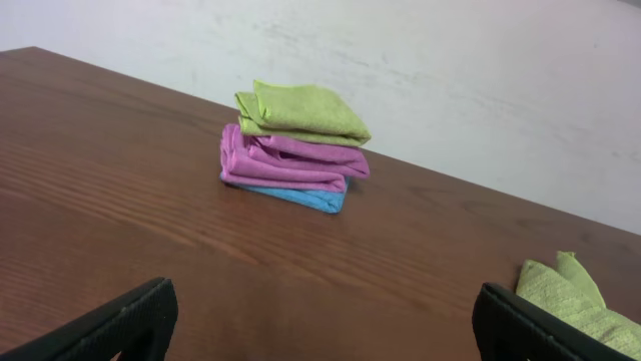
I need to move sideways to line up with the cloth near (301, 111), and the move is 0.026 meters to the left.
